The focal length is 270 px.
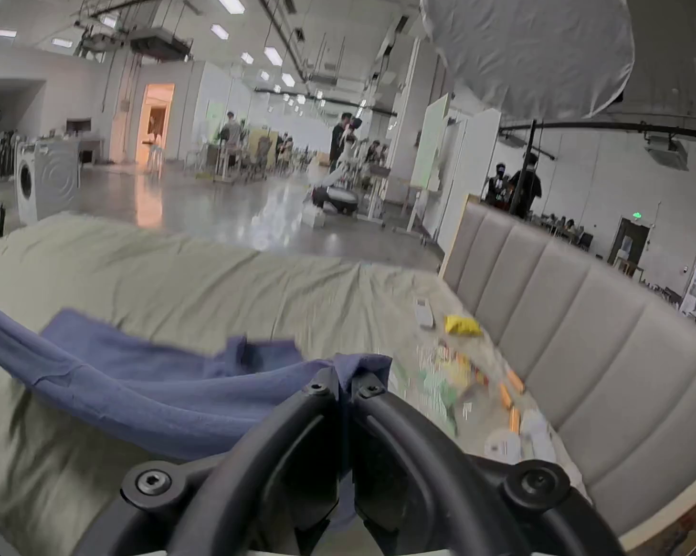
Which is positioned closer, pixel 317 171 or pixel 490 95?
pixel 490 95

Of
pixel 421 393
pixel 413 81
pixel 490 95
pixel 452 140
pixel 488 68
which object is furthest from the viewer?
pixel 413 81

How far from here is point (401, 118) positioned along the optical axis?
197.85 inches

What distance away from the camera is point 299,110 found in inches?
252.89

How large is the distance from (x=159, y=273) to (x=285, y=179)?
6.180 m

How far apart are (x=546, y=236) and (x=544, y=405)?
16.52 inches

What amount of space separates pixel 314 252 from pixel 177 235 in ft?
5.108

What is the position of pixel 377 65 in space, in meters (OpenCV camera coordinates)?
(0.835, -5.815, 5.884)

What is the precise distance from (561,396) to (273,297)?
75.2 centimetres

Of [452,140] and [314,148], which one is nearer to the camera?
[452,140]

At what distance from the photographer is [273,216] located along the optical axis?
3337mm

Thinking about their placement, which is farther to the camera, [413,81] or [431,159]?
[413,81]

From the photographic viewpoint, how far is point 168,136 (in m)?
5.349

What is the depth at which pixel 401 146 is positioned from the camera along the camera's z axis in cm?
518.1

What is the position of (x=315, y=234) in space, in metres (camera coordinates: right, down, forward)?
(-0.363, -0.476, 2.957)

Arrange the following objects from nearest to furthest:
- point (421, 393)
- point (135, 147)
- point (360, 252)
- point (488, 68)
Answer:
point (421, 393) → point (488, 68) → point (360, 252) → point (135, 147)

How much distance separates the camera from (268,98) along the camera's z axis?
6.116 meters

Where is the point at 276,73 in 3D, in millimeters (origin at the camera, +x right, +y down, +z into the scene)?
(-2049, -5770, 6033)

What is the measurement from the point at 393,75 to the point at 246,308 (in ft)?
24.700

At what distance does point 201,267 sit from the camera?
2.558ft

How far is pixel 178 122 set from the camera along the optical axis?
17.396 feet

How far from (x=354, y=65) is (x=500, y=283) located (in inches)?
321.69

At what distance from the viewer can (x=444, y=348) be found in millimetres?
562
